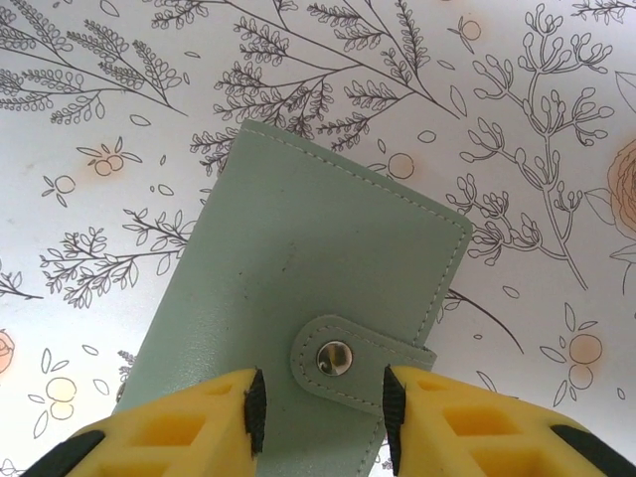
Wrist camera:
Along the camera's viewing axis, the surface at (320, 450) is 11 cm out.
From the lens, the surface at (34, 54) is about 12 cm away.
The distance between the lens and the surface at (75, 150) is 12 cm.
